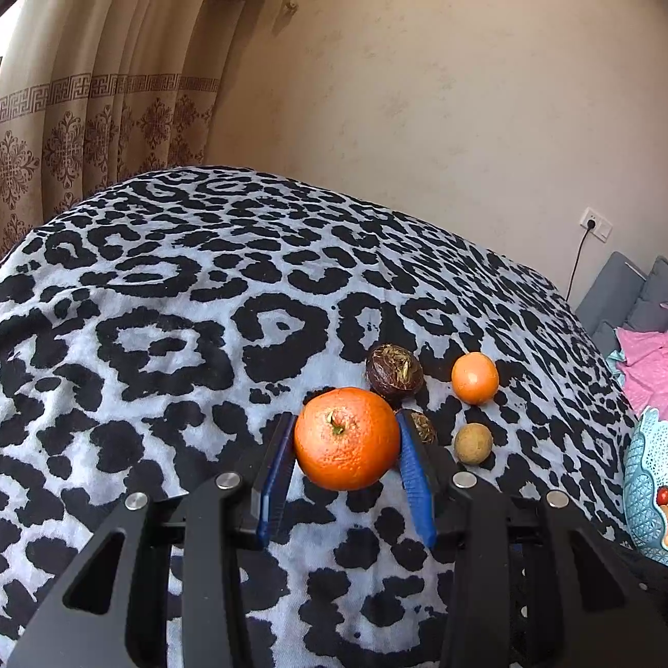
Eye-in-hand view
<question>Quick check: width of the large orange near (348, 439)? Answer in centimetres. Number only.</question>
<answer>3.6</answer>
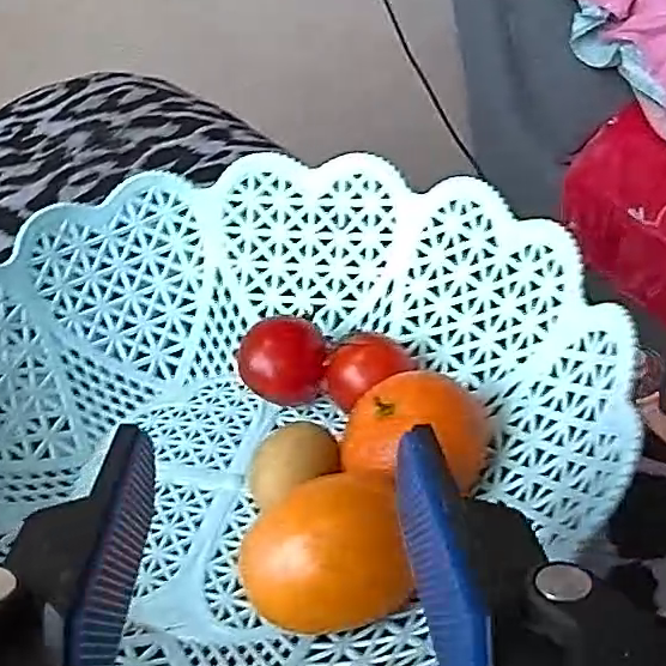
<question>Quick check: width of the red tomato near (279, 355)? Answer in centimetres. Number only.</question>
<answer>2.7</answer>
